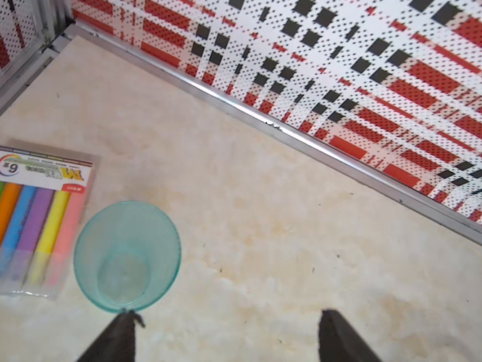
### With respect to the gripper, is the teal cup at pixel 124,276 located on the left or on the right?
left

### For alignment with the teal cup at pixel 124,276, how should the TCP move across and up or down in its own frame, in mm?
left: 111 mm, then down: 171 mm

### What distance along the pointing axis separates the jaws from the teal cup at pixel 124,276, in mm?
178 mm

